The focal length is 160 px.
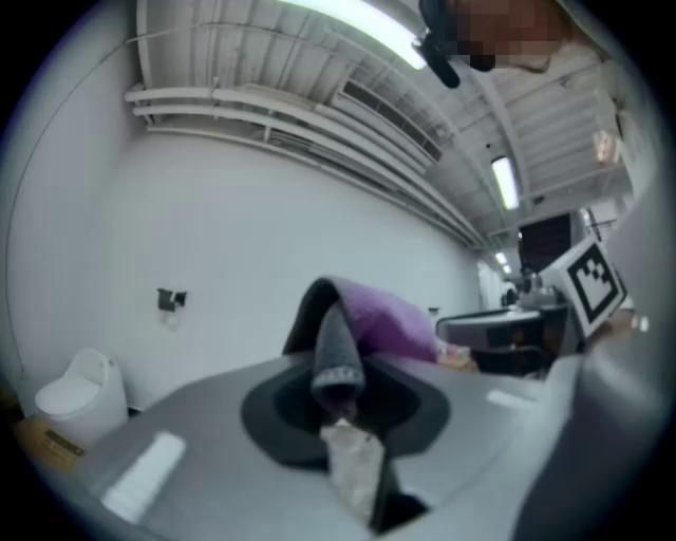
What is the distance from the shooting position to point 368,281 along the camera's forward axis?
62.65 inches

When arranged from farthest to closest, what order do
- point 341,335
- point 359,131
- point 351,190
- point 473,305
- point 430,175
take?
point 473,305 → point 430,175 → point 351,190 → point 359,131 → point 341,335

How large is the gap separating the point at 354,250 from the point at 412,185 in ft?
3.74

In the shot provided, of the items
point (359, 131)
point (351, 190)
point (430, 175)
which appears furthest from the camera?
point (430, 175)

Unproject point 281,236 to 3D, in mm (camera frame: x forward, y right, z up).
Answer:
(1234, -463, 281)

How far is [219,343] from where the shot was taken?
2.928ft

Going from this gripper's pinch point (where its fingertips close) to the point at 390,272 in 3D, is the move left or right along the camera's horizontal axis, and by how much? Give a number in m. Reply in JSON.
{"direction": "right", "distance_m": 0.589}

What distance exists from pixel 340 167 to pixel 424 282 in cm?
184.8

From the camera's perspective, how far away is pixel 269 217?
1207 mm

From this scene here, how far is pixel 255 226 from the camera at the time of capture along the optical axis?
1140mm

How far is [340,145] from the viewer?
123.0 centimetres

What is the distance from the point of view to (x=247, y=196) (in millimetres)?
1134

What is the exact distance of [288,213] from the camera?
4.241 ft

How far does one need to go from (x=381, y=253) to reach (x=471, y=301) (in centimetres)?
307.7

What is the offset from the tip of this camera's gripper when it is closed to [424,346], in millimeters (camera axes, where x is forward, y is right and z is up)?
(10, 66, -12)

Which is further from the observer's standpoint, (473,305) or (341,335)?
(473,305)

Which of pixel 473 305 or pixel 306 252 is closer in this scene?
pixel 306 252

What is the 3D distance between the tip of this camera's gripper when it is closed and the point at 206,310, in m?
1.22

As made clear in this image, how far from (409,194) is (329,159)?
47.75 inches

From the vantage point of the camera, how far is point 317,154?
145.9cm

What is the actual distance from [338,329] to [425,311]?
2336mm

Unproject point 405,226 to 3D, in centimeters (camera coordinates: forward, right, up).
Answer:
(206.2, 92.4, 61.1)

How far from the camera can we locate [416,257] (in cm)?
208.2

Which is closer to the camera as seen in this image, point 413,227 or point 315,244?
point 315,244

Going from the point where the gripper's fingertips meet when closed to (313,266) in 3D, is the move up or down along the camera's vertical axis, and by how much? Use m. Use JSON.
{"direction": "up", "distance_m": 0.086}

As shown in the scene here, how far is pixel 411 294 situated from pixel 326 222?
1357 millimetres

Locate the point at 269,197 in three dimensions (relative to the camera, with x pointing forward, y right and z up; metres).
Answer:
(1.226, -0.586, 0.631)
